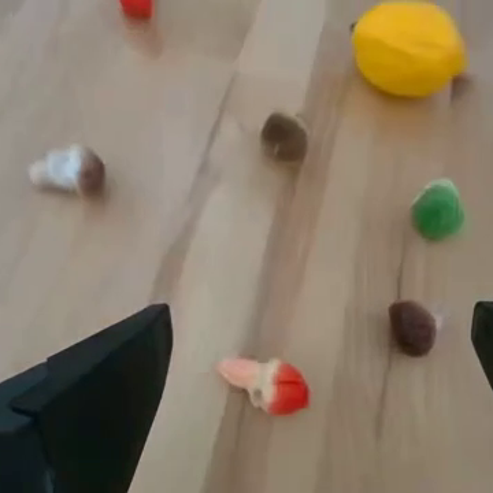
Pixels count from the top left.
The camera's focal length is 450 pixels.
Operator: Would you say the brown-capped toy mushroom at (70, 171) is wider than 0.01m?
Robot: yep
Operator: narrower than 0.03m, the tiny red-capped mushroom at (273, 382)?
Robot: yep
